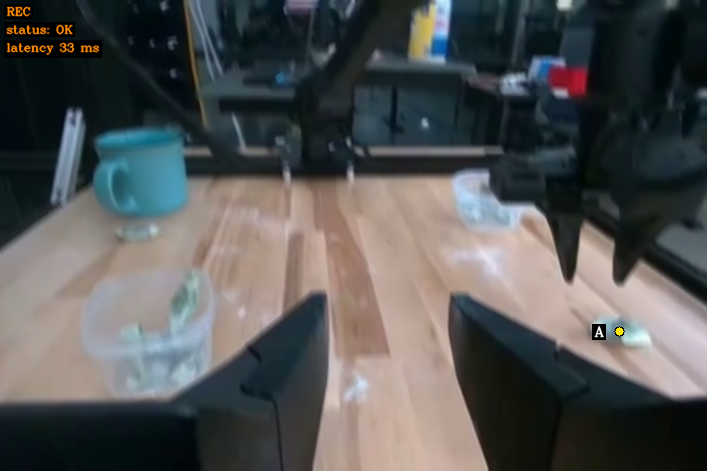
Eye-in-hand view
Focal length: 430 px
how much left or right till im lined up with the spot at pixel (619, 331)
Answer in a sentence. The side-to-side move that centers the gripper on the spot at pixel (619, 331) is 21.9 cm to the right.
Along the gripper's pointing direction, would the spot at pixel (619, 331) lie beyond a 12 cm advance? yes
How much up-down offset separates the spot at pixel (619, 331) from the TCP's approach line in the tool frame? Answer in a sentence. In the tool frame, the up-or-down offset from the tool line to the spot at pixel (619, 331) is 14.9 cm down.
